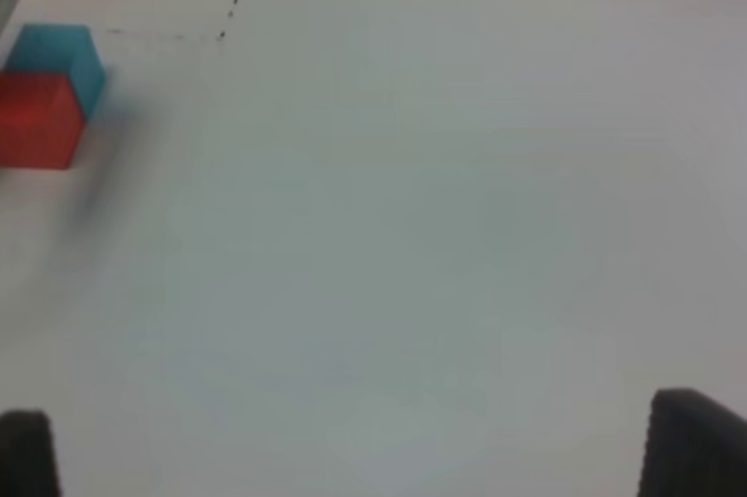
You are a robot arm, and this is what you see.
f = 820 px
Prompt: my fingertips and the unframed cubes at (31, 118), less than 300 millimetres apart? Return a boolean.
Response: False

